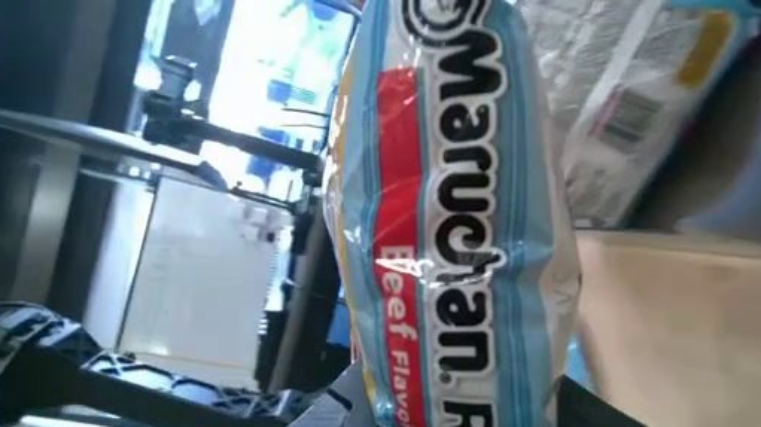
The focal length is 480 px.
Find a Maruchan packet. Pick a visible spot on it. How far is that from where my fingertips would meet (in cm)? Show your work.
Where the fingertips would meet: at (442, 350), depth ≈ 10.9 cm
Maruchan packet: at (450, 222), depth ≈ 5.6 cm
Forward = object depth - fingertip depth = 5.6 - 10.9 = -5.3 cm
Right of the fingertips ≈ -0.4 cm
Down from the fingertips ≈ -2.4 cm
Straight-line distance = sqrt(forward^2 + right^2 + down^2) = sqrt((-5.3)^2 + (-0.4)^2 + (-2.4)^2) = 5.8 cm
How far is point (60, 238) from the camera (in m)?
2.859
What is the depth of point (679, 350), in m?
0.241
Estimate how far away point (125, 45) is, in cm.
291.4
